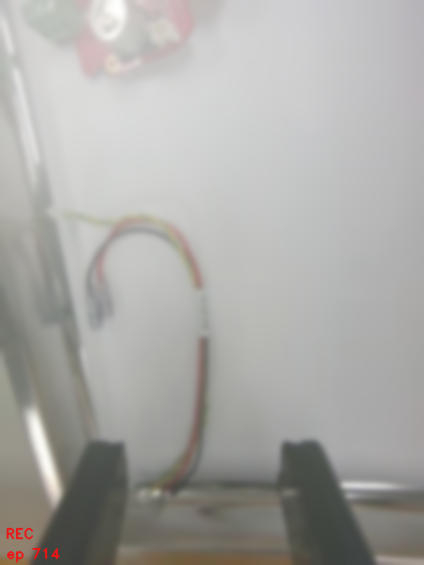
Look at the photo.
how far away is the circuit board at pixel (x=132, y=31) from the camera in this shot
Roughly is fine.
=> Approximately 0.12 m
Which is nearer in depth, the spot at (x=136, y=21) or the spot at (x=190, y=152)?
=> The spot at (x=136, y=21)
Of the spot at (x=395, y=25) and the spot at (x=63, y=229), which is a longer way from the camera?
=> The spot at (x=63, y=229)
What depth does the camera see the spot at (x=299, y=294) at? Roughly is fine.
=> Approximately 0.16 m
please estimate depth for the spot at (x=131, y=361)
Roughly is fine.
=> Approximately 0.18 m
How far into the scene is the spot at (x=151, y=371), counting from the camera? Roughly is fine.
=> Approximately 0.18 m
